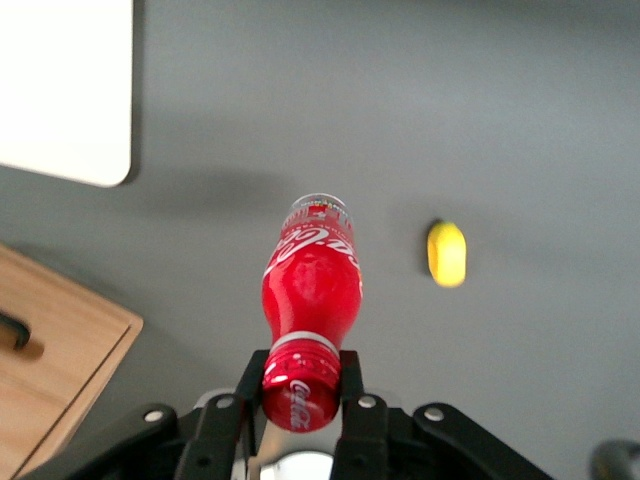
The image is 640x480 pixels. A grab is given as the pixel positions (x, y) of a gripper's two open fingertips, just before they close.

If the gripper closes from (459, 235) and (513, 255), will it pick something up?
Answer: No

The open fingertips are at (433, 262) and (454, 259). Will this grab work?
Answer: No

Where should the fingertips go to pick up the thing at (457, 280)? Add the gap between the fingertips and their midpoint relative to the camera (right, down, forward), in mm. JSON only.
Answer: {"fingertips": [[420, 254], [467, 249]], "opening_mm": 60, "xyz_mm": [154, 15, 499]}

